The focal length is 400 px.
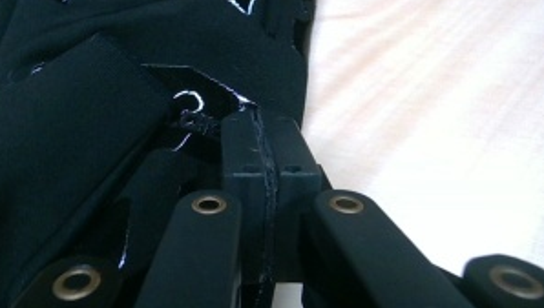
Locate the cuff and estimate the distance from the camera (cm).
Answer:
(207,106), 10.9 cm

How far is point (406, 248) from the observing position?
6.6 centimetres

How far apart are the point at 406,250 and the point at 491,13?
0.116 m

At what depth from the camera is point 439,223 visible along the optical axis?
12.0 cm

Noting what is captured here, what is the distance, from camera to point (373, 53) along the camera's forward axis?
135 millimetres

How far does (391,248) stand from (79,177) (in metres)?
0.074

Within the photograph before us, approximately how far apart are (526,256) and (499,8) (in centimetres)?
8.5

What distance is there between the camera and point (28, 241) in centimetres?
9.0

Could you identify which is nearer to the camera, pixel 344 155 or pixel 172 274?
pixel 172 274

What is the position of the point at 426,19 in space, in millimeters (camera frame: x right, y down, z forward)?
(52, -46, 142)

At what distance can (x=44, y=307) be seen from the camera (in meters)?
0.052

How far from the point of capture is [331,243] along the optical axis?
0.225 ft

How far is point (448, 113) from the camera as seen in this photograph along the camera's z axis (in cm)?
13.1

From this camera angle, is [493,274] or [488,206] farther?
[488,206]

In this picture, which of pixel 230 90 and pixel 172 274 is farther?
pixel 230 90

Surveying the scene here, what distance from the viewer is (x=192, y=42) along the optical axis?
0.115 metres

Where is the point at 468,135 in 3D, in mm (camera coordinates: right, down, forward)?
(60, -6, 130)

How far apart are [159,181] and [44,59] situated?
52 millimetres
